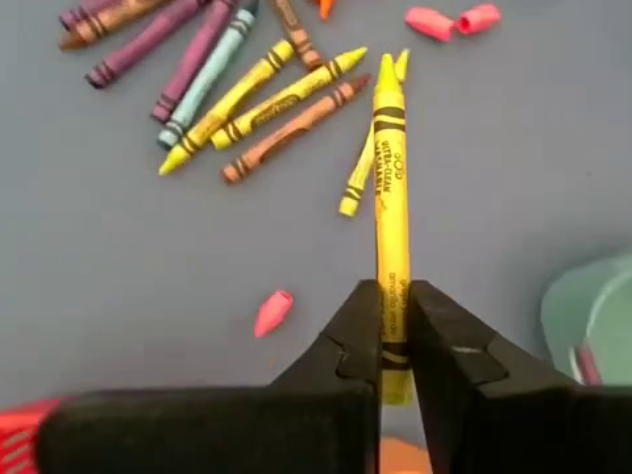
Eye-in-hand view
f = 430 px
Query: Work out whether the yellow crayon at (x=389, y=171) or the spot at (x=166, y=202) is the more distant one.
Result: The spot at (x=166, y=202).
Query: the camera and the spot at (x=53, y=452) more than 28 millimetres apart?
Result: Yes.
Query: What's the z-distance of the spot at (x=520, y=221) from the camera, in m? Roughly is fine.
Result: 0.23 metres.
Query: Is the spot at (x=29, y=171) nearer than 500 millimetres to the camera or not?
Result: Yes.
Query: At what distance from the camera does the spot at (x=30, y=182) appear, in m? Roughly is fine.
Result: 0.22 metres.
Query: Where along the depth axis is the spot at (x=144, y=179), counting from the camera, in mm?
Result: 223 millimetres.
